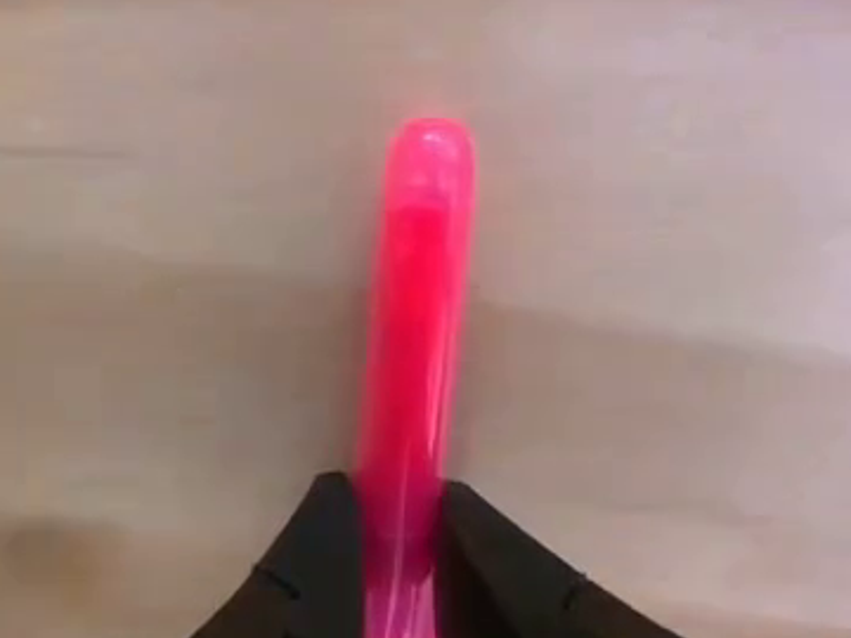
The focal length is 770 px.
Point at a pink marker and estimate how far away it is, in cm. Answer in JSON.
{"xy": [431, 164], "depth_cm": 8.7}
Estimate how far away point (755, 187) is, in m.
0.088
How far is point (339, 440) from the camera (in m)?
0.106
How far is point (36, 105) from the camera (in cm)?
8.8
